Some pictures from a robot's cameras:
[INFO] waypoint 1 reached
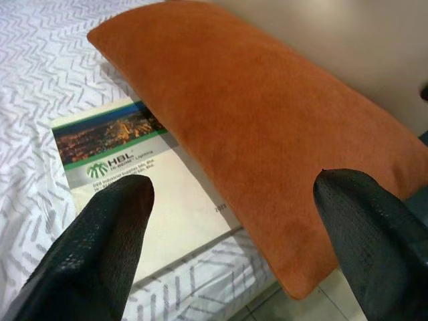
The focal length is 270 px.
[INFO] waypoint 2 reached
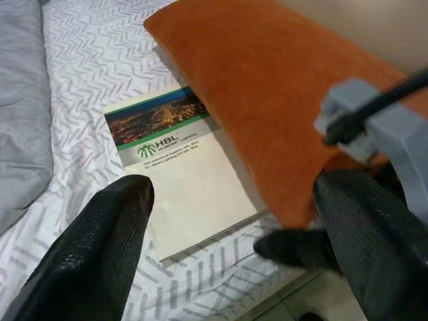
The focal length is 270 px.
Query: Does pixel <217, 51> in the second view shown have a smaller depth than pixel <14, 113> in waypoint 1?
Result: Yes.
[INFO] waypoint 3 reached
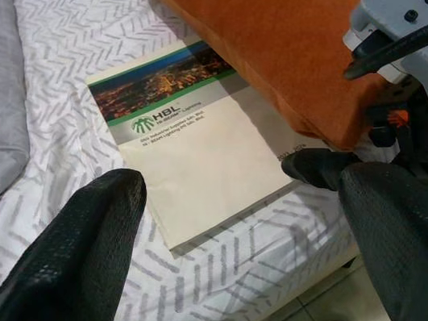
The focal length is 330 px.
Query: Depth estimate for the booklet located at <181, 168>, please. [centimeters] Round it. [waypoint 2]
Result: 37cm.
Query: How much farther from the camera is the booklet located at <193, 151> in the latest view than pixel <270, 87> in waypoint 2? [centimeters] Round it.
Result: 6cm.
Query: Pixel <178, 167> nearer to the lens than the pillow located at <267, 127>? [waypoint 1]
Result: No.
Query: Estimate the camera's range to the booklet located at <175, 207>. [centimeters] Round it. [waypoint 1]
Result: 33cm.
